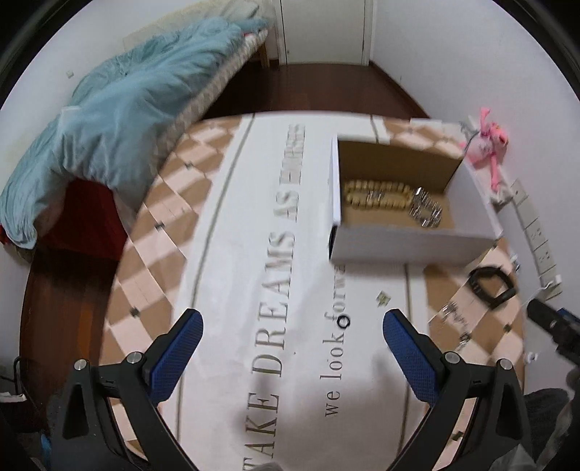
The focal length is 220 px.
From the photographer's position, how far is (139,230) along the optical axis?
0.884ft

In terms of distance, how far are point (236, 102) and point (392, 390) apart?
5.551 ft

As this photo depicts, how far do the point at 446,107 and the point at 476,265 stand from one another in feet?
3.767

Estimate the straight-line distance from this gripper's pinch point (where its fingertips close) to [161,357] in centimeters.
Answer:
8.1

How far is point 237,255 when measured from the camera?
9.52 inches

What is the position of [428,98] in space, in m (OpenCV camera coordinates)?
(0.848, -0.918, 0.955)

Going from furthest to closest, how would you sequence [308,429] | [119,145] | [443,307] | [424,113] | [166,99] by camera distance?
[424,113] → [166,99] → [119,145] → [443,307] → [308,429]

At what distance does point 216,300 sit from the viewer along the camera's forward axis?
0.715ft

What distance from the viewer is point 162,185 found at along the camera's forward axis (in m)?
0.309

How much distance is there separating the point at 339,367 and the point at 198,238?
21.2 cm

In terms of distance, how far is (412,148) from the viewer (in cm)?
21.6

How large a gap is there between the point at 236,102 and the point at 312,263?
1542 mm

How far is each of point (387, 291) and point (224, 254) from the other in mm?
182

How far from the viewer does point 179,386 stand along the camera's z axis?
174 mm

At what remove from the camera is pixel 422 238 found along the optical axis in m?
0.171

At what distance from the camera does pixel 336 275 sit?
0.224 m

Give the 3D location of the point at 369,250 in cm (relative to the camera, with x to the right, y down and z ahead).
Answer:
(7.4, 0.4, 20.2)

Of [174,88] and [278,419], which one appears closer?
[278,419]

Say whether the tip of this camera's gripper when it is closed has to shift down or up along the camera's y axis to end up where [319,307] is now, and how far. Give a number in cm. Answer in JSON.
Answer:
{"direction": "down", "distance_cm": 2.5}

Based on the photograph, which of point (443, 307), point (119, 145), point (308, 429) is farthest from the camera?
point (119, 145)

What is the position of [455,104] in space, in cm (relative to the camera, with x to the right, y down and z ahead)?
(83.2, -72.2, 72.3)

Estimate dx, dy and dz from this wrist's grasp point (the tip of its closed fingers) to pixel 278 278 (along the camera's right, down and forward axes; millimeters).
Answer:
(-13, -2, 96)

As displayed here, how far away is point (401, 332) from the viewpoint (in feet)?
0.286

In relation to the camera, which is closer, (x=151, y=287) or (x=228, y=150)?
(x=151, y=287)

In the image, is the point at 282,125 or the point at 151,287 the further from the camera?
the point at 282,125

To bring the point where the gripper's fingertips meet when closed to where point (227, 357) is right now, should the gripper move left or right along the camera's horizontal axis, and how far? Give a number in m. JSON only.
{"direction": "left", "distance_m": 0.062}

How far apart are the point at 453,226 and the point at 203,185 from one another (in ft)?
1.161
